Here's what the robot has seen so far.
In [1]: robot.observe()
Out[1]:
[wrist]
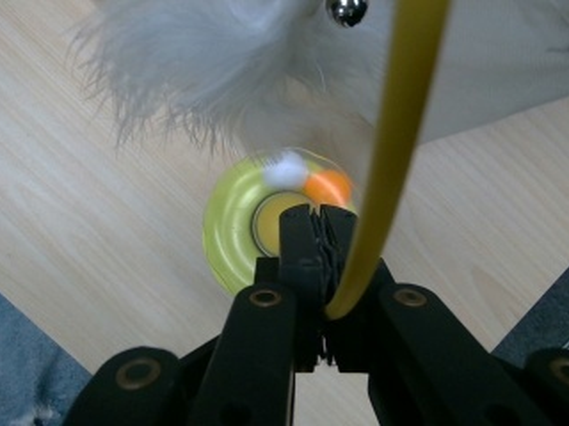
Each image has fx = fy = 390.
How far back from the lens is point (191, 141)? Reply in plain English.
About 11.0 inches.
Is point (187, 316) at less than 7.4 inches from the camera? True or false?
false
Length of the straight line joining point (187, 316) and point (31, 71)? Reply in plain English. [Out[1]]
Around 8.2 inches, point to point.
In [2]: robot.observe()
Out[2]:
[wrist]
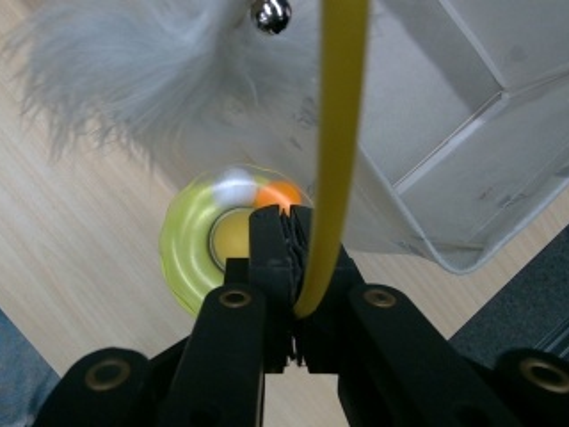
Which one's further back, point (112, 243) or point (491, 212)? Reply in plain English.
Point (112, 243) is the more distant one.
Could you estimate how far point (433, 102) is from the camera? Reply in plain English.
Somewhere near 16.9 inches.
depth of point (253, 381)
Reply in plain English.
It's 2.1 inches away.
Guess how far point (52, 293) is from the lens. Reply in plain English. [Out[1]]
10.8 inches.
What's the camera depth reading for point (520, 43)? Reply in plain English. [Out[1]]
Depth: 5.3 inches.
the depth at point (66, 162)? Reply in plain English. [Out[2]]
13.9 inches, roughly.
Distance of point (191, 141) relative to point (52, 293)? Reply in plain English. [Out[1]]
Roughly 5.8 inches in a straight line.
